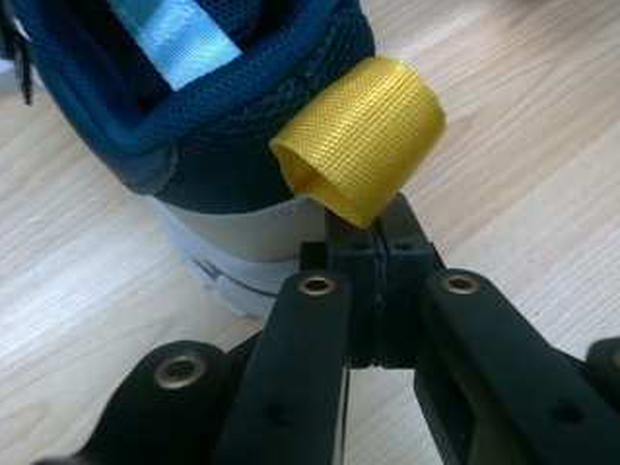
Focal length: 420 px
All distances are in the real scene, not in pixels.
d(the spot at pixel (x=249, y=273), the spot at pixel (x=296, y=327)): 6.2 centimeters
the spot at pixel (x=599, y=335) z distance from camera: 14.5 centimeters
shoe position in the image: (x=210, y=123)
